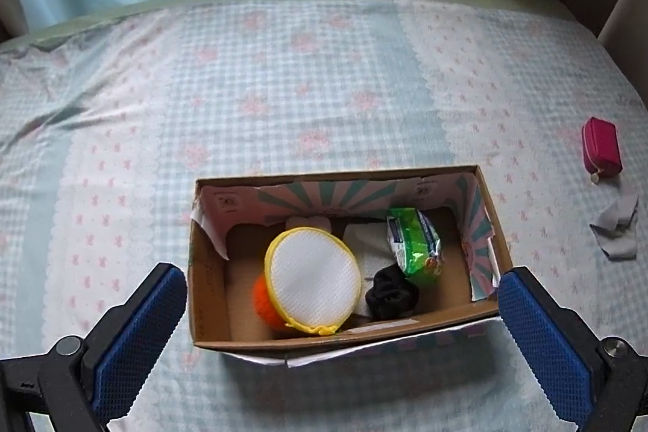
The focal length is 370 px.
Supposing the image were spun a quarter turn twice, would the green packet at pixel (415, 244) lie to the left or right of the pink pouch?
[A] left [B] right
[B] right

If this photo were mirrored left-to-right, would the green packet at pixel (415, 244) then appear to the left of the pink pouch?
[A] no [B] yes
[A] no

